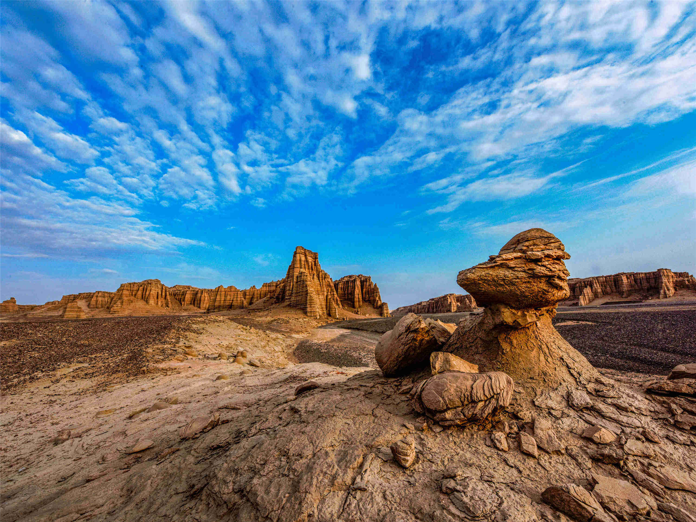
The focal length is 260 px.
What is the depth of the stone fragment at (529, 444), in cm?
330.9
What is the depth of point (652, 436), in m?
3.469
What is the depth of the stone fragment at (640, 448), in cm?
325.8
